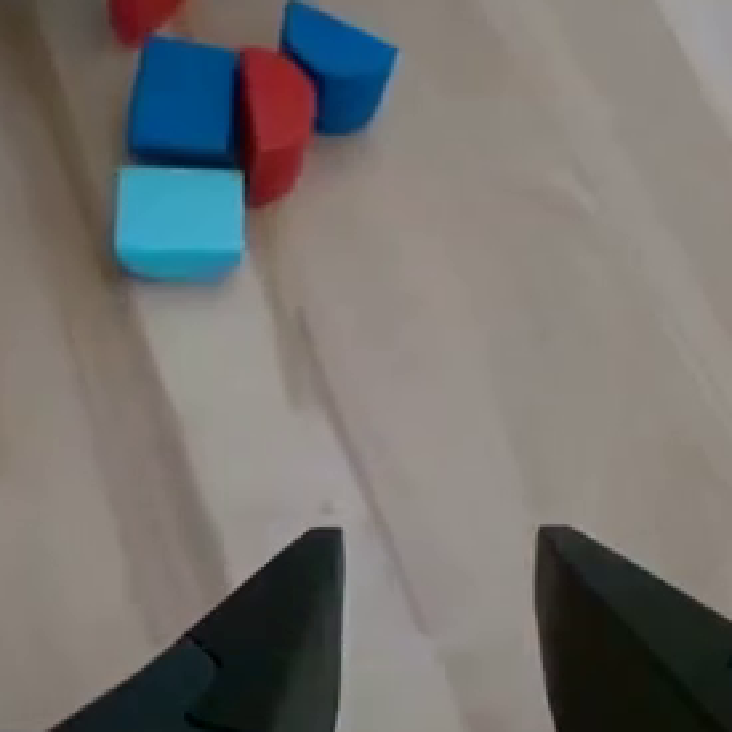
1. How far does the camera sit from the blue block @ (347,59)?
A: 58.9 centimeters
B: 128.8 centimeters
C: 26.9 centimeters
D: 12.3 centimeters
C
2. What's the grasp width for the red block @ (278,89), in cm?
2.1 centimeters.
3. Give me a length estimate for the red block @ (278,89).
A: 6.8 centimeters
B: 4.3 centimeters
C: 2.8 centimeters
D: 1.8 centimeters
B
